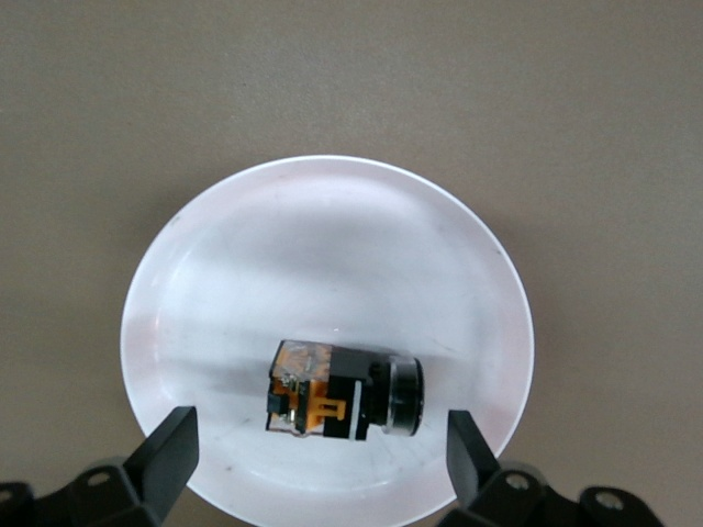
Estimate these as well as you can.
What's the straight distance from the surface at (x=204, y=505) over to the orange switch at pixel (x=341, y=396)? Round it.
About 12cm
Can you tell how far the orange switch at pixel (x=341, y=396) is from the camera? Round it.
About 18cm
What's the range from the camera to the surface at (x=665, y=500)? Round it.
About 23cm
